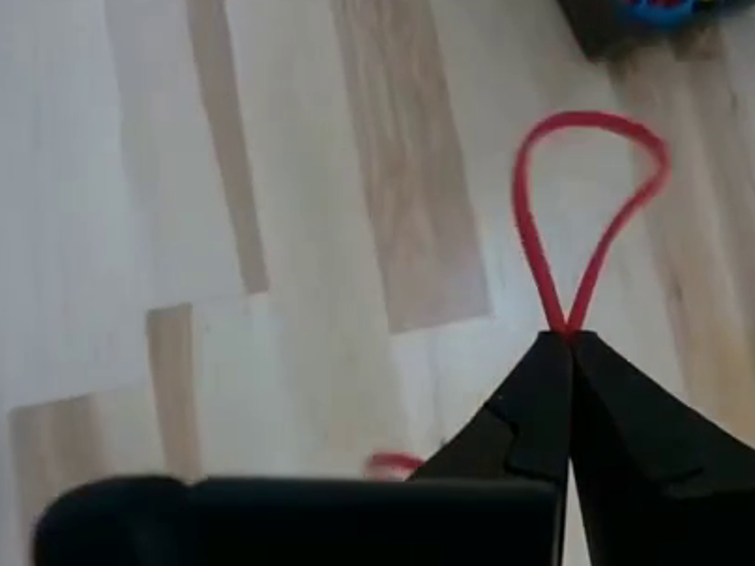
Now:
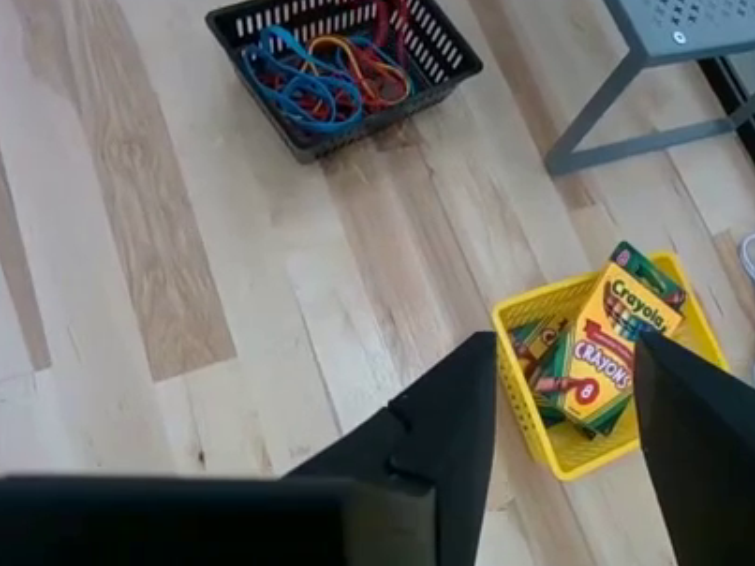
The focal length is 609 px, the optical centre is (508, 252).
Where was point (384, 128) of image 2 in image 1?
[685, 29]
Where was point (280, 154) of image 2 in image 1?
[560, 42]
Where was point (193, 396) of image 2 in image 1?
[439, 361]
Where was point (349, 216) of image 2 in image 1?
[637, 144]
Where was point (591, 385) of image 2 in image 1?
out of view
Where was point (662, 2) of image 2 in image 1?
out of view
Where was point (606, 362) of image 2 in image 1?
out of view
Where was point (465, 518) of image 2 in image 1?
on the gripper
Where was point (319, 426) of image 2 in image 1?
hidden
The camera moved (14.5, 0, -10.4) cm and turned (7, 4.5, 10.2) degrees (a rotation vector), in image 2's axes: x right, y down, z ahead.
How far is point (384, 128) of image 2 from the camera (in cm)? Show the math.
Match in image 1: (685, 29)
Lens distortion: small
With the camera's turn undone = (685, 29) rotated by (-7, -4.5, -10.2) degrees = (595, 91)
Disparity in x = 595 - 384 = 211 px
Pixels from centre = 595 - 508 = 87 px
Depth = (focal length * move right - pixels from centre * move ahead) / disparity = (609 * 14.5 - 87 * (-10.4)) / 211 = (8830.5 - (-904.8)) / 211 = 9735.3 / 211 = 46.1 cm
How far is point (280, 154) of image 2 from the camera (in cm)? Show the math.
Match in image 1: (560, 42)
Lens distortion: small
With the camera's turn undone = (560, 42) rotated by (-7, -4.5, -10.2) degrees = (481, 121)
Disparity in x = 481 - 280 = 201 px
Pixels from centre = 481 - 508 = -27 px
Depth = (focal length * move right - pixels from centre * move ahead) / disparity = (609 * 14.5 - (-27) * (-10.4)) / 201 = (8830.5 - 280.8) / 201 = 8549.7 / 201 = 42.5 cm
